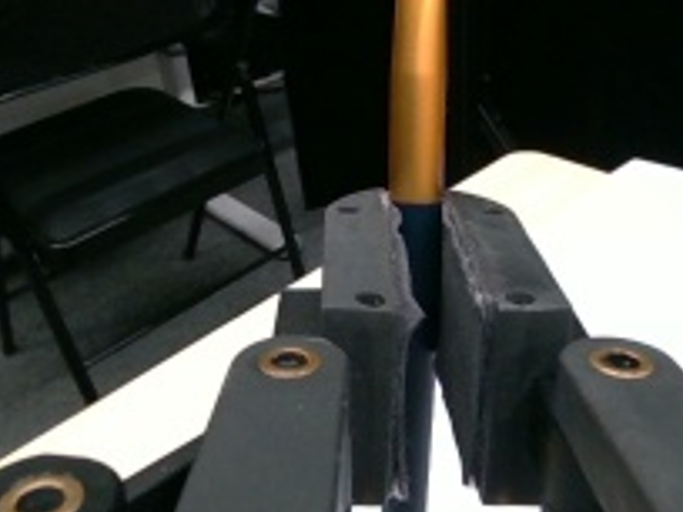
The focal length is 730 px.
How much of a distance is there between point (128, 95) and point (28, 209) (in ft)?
1.300

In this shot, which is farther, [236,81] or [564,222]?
[236,81]

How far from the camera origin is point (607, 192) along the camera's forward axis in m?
0.511

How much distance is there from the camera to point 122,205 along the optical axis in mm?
1020

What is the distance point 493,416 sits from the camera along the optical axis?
83 millimetres

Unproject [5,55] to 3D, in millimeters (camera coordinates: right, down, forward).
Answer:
(-395, -236, 858)

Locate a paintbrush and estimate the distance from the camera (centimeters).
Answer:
[416, 88], 9.8 centimeters

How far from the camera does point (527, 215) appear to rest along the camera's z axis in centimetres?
52.7

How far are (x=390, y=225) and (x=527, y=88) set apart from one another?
1.392 m

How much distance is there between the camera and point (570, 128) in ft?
4.421

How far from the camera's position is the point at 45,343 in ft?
4.841

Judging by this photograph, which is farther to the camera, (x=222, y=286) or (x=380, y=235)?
(x=222, y=286)

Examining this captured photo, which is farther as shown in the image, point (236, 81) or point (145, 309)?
point (145, 309)

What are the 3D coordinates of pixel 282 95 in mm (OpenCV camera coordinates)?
(-177, -492, 2226)

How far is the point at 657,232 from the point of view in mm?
463

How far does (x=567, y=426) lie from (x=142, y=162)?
3.623 feet

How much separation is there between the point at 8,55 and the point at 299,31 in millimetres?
756

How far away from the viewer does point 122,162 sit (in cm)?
111.9
